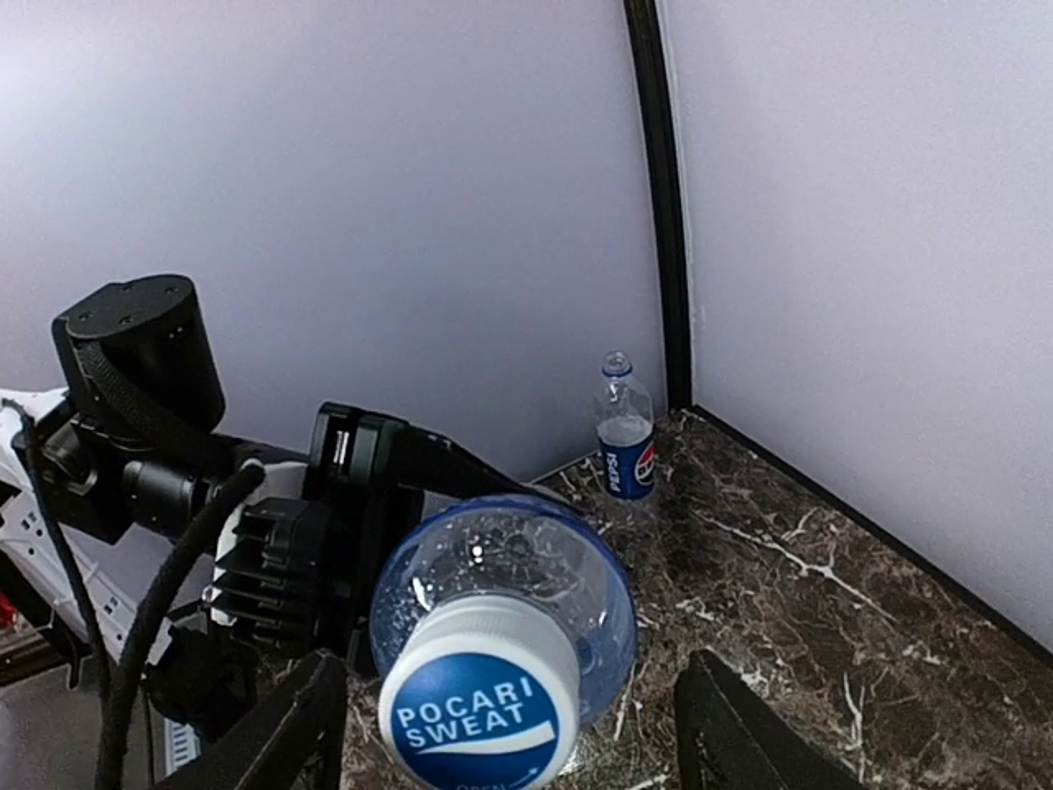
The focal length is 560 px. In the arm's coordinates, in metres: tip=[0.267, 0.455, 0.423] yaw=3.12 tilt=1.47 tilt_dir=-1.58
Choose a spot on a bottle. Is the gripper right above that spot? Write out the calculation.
Bottle: at (502, 618)
Where the gripper would land: (513, 681)
Gap right in the image ≈ 0.002 m
Gap up in the image ≈ -0.002 m
Image right, in the arm's axes = (cos(yaw), sin(yaw)) = (cos(3.12), sin(3.12)) = (-1.000, 0.022)
Image up, in the arm's axes = (-sin(yaw), cos(yaw)) = (-0.022, -1.000)
Move = gap right × image right + gap up × image up = 0.002 × (-1.000, 0.022) + (-0.002) × (-0.022, -1.000) = (-0.002, 0.002) m
Goal = tip + move = (0.267, 0.455) + (-0.002, 0.002) = (0.265, 0.457) m
Distance to move = √((-0.002)² + 0.002²) = 0.003 m
Lined up (within 0.02 m)? 0.003 < 0.02, so yes
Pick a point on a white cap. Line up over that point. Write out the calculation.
White cap: at (477, 711)
Where the gripper would land: (513, 681)
Gap right in the image ≈ -0.002 m
Gap up in the image ≈ -0.016 m
Image right, in the arm's axes = (cos(yaw), sin(yaw)) = (cos(3.12), sin(3.12)) = (-1.000, 0.022)
Image up, in the arm's axes = (-sin(yaw), cos(yaw)) = (-0.022, -1.000)
Move = gap right × image right + gap up × image up = -0.002 × (-1.000, 0.022) + (-0.016) × (-0.022, -1.000) = (0.002, 0.016) m
Goal = tip + move = (0.267, 0.455) + (0.002, 0.016) = (0.269, 0.471) m
Distance to move = √(0.002² + 0.016²) = 0.016 m
Lined up before moving (within 0.02 m)? 0.016 < 0.02, so yes
